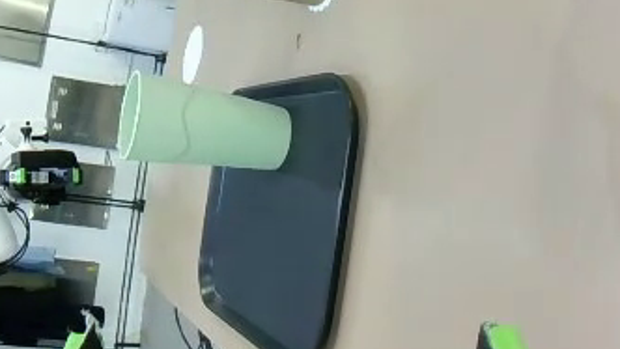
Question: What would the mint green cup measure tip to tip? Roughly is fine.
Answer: 170 mm

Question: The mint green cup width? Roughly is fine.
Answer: 71 mm

